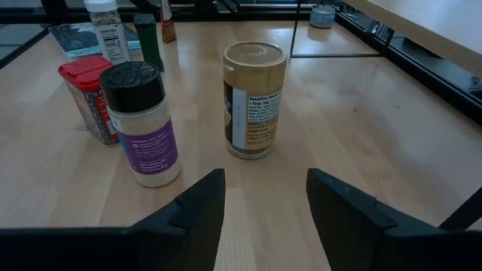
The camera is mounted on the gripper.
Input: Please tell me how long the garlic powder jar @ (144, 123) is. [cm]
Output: approx. 11.5 cm
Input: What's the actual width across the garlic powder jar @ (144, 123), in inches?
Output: approx. 1.7 in
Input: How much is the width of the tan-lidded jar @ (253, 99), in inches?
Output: approx. 2.2 in
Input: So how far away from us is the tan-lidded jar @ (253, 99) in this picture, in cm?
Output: approx. 22.4 cm
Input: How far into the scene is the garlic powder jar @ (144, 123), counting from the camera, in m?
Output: approx. 0.186 m
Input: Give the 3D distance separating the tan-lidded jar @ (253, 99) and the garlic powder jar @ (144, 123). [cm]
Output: approx. 9.6 cm
